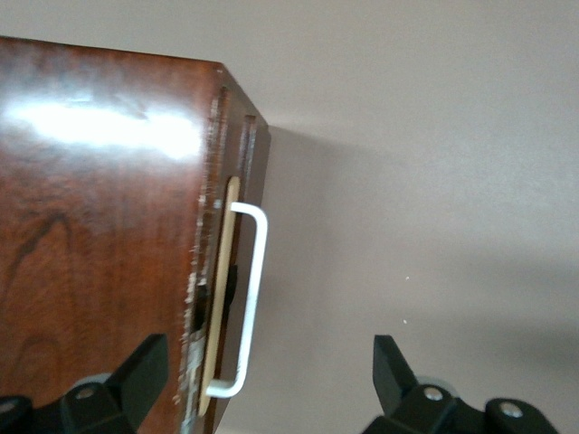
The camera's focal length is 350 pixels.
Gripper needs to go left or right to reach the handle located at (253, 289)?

left

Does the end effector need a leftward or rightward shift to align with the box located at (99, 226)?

left

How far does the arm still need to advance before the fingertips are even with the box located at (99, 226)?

7.8 cm

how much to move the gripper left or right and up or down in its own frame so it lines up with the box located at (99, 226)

left by 12.1 cm, then up by 5.2 cm

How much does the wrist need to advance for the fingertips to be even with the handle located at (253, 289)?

12.3 cm

